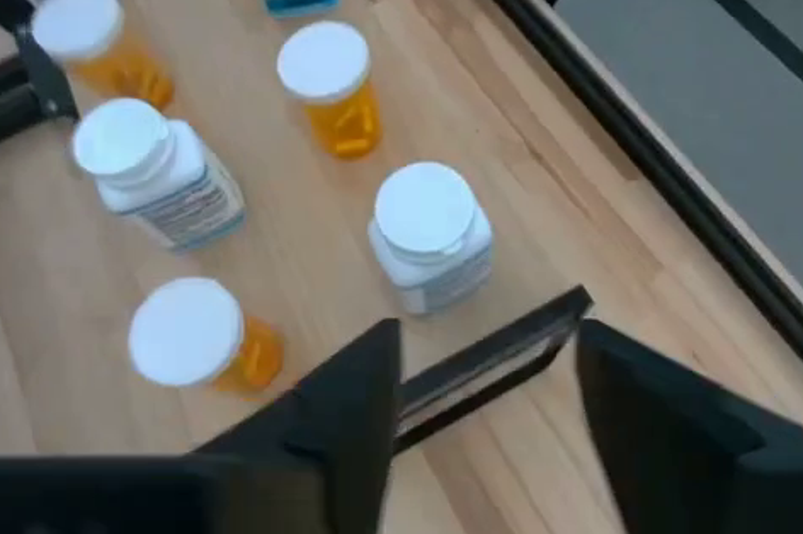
Query: Would nudging the round white cap at (x=79, y=14) a little to the left in the camera's view make the gap between the round white cap at (x=79, y=14) and the gripper smaller or larger?
Result: Larger.
Query: Assuming grippers parked at each side edge of the image and the closer one picks things up, will the right gripper pick up the round white cap at (x=79, y=14)?
Result: No.
